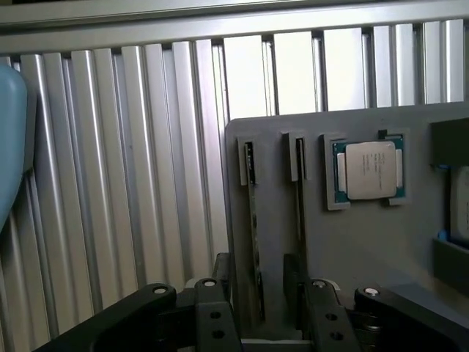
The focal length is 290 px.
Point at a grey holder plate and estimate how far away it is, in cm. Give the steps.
Location: (368, 242)
Opposite edges: (232, 230), (444, 215)
Apparent size = sqrt((444 - 232)^2 + (230 - 215)^2) = 213 px
True size: about 17.1 cm
Depth = focal length * true size / apparent size = 290 * 17.1 / 213 = 23.3 cm
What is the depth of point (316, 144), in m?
0.225
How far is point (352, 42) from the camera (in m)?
0.228
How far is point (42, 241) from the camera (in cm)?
24.0
